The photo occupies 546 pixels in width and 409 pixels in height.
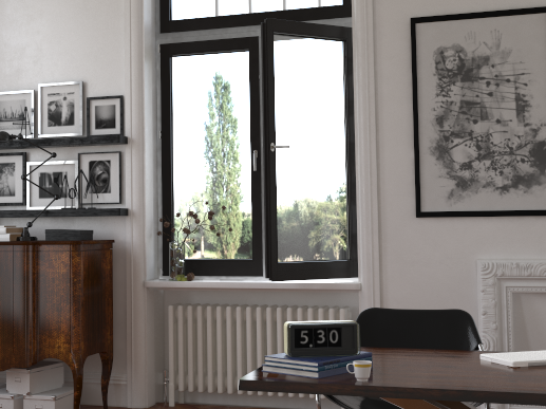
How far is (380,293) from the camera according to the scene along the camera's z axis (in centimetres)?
633

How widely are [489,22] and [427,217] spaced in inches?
51.9

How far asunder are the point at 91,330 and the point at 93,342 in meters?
0.10

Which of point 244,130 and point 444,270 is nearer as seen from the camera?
point 444,270

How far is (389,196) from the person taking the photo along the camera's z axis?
249 inches

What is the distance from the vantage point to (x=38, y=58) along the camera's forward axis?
22.9 ft

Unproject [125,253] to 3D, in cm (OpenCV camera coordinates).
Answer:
(-108, 36, 678)

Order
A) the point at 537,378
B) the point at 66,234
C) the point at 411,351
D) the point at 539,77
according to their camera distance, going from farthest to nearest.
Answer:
the point at 66,234 > the point at 539,77 > the point at 411,351 > the point at 537,378

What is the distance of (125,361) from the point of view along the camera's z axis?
6.77 m

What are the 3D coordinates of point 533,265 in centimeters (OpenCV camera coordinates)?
(161, 38, 605)

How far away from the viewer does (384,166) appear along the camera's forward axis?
6.33 metres

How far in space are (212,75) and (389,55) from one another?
4.46ft

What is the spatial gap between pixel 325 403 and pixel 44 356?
201 cm

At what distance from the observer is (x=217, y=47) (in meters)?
6.91

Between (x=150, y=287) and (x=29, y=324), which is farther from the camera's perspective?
(x=150, y=287)

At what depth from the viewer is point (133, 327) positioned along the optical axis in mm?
6727

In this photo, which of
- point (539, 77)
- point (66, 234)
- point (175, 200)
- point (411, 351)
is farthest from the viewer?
point (175, 200)

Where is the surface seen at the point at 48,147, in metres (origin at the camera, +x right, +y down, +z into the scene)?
(-1.69, -0.43, 6.90)

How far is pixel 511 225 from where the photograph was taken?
6.14 metres

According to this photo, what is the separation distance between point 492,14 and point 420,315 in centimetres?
231

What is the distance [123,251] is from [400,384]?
381cm

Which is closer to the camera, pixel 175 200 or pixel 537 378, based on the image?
pixel 537 378

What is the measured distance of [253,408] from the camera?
6.74 metres
